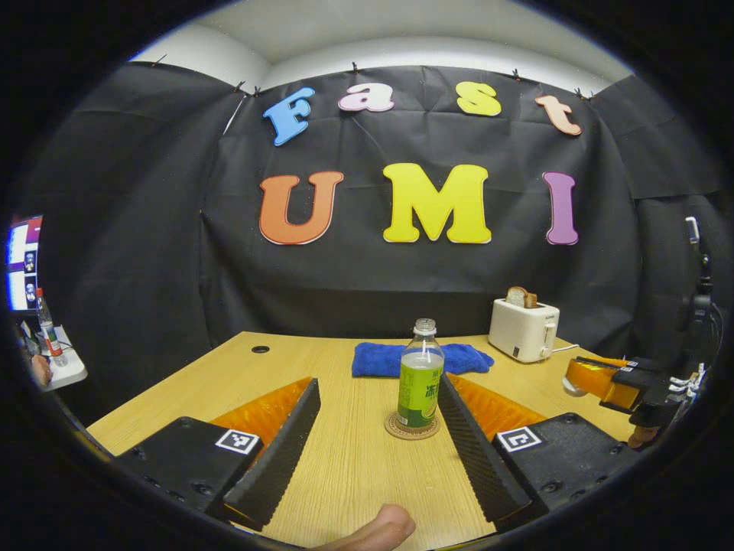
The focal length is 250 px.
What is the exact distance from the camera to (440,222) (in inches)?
26.61

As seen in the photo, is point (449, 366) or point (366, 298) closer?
point (449, 366)

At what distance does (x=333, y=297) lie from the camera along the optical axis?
0.71m

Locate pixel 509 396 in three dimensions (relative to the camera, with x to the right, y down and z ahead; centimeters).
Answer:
(27.7, 27.0, 35.8)

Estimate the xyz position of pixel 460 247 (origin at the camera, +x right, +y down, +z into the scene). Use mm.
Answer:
(279, -95, 678)

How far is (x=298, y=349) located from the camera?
24.49 inches

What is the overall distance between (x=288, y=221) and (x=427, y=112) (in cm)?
66.0

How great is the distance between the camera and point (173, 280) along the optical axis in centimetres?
60.8

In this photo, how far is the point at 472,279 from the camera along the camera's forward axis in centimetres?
67.9

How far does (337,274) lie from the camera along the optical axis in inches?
27.76

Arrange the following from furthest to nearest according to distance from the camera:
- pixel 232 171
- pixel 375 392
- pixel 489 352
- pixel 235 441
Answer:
1. pixel 232 171
2. pixel 489 352
3. pixel 375 392
4. pixel 235 441

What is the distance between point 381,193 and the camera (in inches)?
27.25

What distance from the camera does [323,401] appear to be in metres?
0.38

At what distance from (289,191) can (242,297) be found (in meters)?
0.44

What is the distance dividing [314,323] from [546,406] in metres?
0.68

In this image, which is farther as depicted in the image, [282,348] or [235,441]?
[282,348]

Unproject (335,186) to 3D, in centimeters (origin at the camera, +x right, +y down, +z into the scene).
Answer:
(-10.2, -32.0, 71.4)

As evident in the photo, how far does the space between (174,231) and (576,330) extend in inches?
57.87

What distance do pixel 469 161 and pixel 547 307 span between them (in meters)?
0.56

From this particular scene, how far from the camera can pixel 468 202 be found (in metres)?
0.67

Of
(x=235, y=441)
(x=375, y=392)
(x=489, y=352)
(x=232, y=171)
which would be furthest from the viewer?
(x=232, y=171)

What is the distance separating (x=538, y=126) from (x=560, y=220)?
0.43 meters
